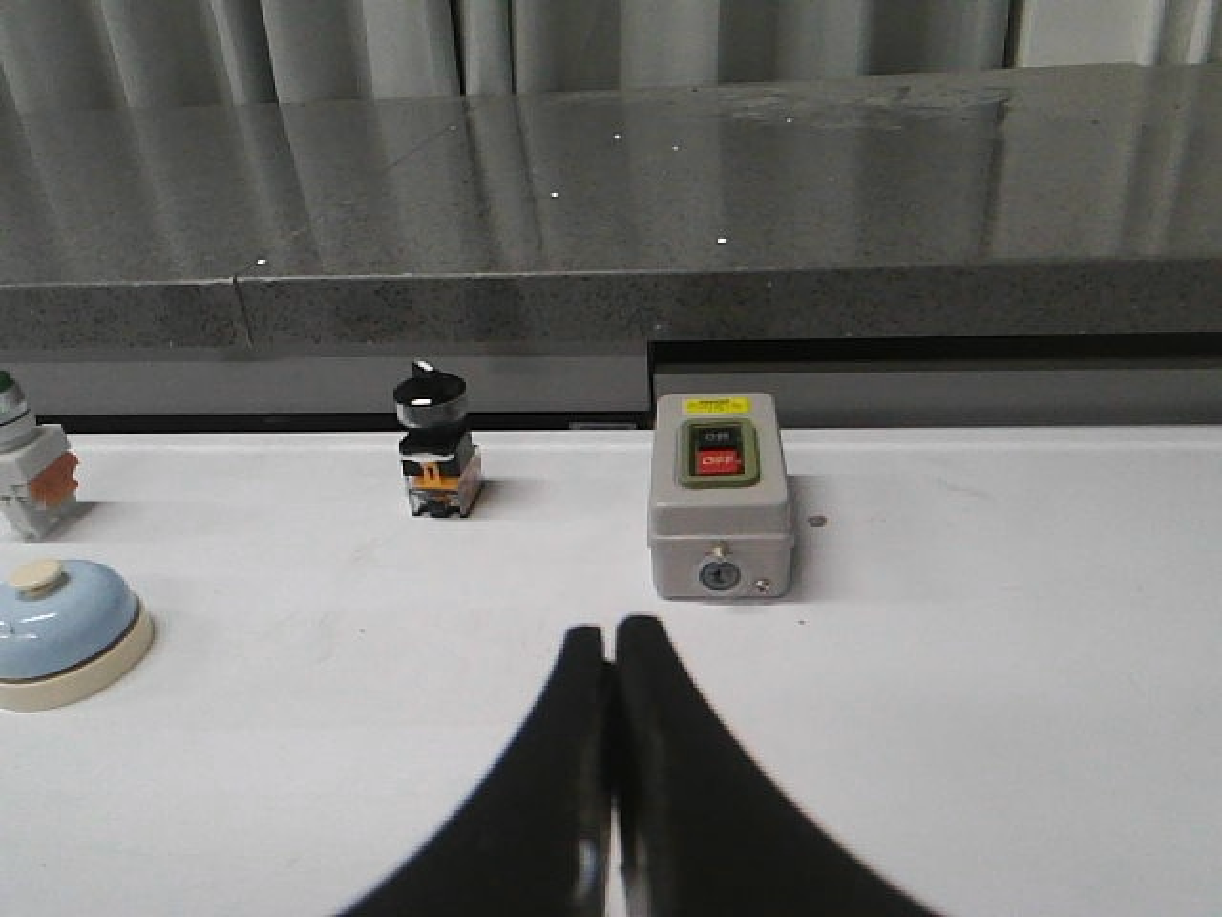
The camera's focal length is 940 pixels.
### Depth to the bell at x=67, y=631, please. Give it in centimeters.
Looks like 36.5 centimeters.

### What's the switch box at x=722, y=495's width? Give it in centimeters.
That'd be about 5.7 centimeters.

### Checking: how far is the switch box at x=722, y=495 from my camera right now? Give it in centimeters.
Close to 37.4 centimeters.

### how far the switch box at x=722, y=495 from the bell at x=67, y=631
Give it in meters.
Estimated: 0.259 meters.

